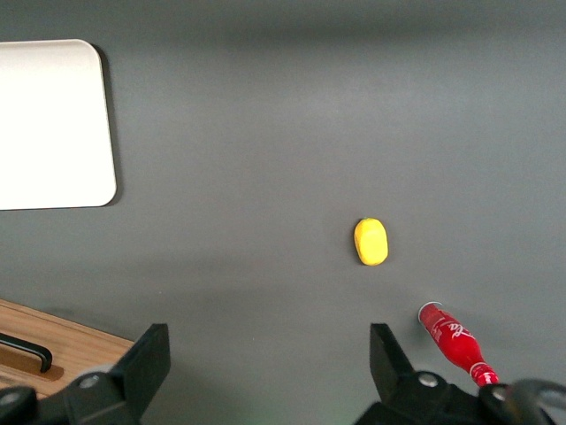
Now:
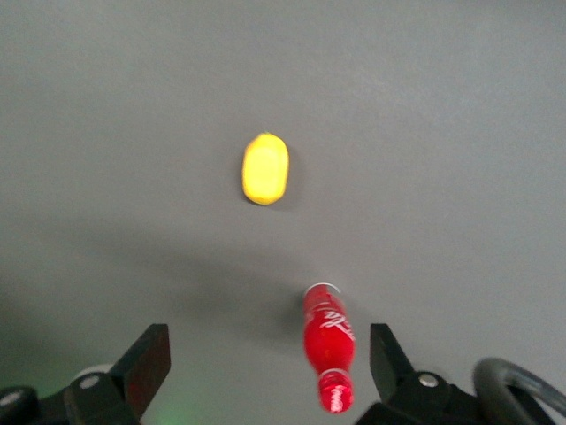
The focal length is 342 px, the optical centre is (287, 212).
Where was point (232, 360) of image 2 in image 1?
hidden
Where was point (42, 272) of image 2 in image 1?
[234, 354]
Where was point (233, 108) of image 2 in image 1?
[335, 207]
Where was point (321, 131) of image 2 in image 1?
[399, 203]
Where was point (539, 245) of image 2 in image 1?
out of view
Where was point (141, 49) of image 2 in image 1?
[263, 188]
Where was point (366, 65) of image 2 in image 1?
[416, 151]
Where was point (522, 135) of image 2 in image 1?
[537, 161]
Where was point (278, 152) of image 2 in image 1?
[380, 231]
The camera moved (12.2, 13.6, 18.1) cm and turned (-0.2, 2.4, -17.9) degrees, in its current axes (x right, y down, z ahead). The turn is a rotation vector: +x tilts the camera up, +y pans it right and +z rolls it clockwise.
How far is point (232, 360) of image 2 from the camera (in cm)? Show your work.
Same point in image 1: hidden, so can't triangulate
Depth: about 46.0 cm
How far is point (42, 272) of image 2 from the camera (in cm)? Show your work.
Same point in image 1: (234, 354)
Lens distortion: small
Corrected for the turn = (234, 354) rotated by (0.2, -2.4, 17.9) degrees = (178, 328)
Disparity in x = 178 - 42 = 136 px
Pixels from centre = 178 - 287 = -109 px
Depth = (focal length * move right - pixels from centre * move ahead) / disparity = (342 * 12.2 - (-109) * 18.1) / 136 = (4172.4 - (-1972.9)) / 136 = 6145.3 / 136 = 45.2 cm
